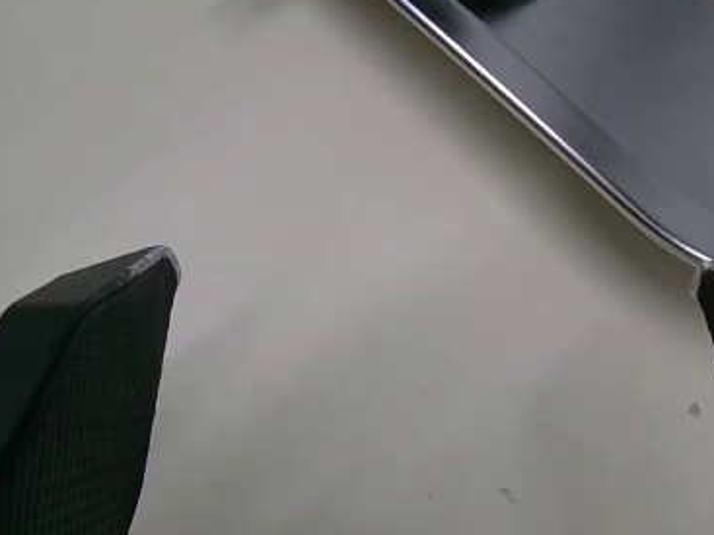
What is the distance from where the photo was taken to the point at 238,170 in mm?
184

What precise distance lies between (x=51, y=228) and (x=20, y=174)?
0.02 metres

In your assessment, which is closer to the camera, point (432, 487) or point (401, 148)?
point (432, 487)

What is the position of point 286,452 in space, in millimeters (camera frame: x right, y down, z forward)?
(-14, 36, 151)

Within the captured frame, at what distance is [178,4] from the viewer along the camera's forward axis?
0.692ft

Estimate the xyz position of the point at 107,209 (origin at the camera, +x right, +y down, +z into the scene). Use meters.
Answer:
(-0.059, -0.014, 0.180)

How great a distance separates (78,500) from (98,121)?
5.53 inches

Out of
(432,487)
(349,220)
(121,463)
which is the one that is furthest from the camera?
(349,220)

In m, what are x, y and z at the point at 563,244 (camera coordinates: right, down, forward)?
(0.047, -0.005, 0.173)

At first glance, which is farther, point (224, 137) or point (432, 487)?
point (224, 137)

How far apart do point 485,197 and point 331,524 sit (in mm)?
81

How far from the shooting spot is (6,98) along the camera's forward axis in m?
0.20

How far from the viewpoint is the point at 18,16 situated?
0.21 m

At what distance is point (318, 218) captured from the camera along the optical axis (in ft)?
0.58

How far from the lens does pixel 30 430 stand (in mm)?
62

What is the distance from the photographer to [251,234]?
0.18 metres

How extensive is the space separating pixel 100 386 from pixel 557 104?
126 millimetres

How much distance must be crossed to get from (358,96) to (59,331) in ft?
0.45

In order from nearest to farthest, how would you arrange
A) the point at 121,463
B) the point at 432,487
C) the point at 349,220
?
the point at 121,463 → the point at 432,487 → the point at 349,220

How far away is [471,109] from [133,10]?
0.10 metres

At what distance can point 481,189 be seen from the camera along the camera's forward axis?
180mm

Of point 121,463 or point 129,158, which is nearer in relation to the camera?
point 121,463

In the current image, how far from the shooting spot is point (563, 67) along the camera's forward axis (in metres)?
0.20
